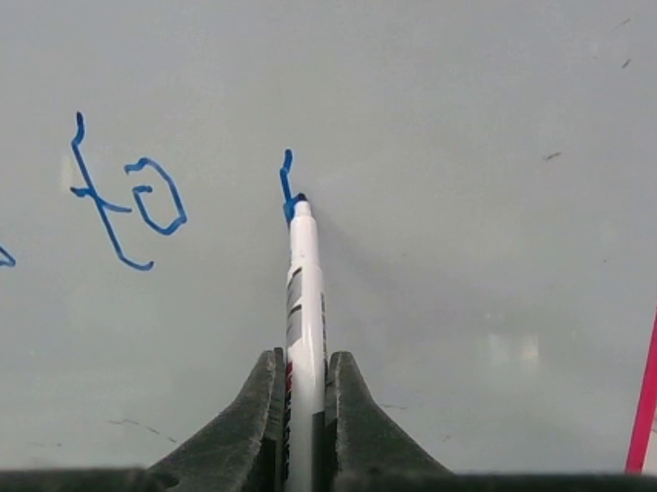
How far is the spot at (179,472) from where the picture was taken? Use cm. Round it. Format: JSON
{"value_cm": 8}
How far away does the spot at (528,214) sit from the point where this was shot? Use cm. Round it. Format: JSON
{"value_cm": 17}
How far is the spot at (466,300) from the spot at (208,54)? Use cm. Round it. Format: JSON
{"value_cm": 11}
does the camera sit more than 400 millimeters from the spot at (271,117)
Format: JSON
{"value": false}
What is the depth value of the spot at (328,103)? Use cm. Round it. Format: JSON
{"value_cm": 17}
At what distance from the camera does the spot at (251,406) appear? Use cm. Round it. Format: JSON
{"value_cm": 11}
